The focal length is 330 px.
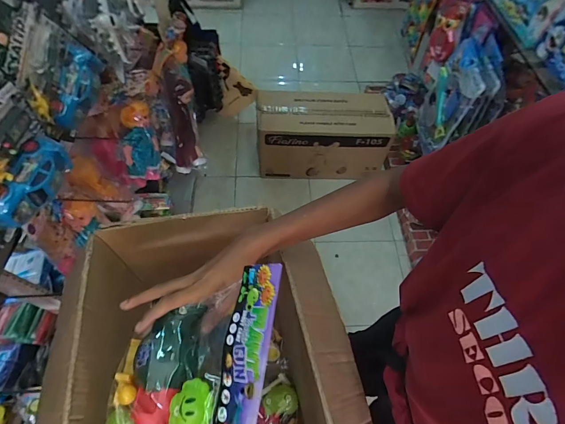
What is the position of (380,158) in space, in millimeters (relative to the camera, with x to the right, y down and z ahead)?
(499, -274, 1667)

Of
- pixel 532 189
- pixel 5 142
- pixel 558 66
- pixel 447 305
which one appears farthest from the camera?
pixel 558 66

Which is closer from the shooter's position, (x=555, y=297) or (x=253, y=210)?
(x=555, y=297)

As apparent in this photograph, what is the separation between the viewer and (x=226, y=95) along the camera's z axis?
185.6cm

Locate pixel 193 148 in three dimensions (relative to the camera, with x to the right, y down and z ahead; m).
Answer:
(-0.400, -0.283, 1.470)

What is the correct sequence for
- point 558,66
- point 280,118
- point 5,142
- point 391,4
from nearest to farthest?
point 5,142 < point 558,66 < point 280,118 < point 391,4

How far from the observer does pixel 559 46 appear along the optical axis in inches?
31.71

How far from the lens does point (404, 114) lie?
1755mm

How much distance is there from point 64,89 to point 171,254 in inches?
14.26

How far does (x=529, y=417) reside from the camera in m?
0.213

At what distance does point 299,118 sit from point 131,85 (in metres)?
0.752

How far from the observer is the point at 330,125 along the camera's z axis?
1.532 meters

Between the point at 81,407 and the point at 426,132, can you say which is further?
the point at 426,132

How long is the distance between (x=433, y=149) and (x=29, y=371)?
5.402 ft

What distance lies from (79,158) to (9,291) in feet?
1.401

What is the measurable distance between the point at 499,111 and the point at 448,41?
1.185ft

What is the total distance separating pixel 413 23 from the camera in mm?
1448

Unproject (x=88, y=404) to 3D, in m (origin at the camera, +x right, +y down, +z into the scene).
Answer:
(-0.255, 0.253, 0.432)

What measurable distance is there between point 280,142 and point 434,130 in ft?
2.212

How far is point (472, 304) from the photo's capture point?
0.869ft

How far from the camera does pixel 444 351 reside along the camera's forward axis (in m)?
0.301

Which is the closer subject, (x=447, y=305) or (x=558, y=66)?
(x=447, y=305)

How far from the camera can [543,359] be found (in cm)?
20.7
